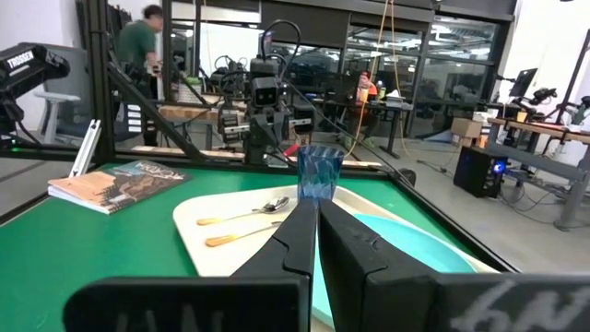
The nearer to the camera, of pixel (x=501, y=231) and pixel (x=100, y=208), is pixel (x=100, y=208).
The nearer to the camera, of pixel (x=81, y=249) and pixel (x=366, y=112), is pixel (x=81, y=249).
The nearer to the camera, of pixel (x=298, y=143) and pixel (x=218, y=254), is pixel (x=218, y=254).
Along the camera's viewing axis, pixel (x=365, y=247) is 69 mm out.
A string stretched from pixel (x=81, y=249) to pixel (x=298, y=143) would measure 414 mm.
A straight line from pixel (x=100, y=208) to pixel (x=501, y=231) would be 2938 mm long.
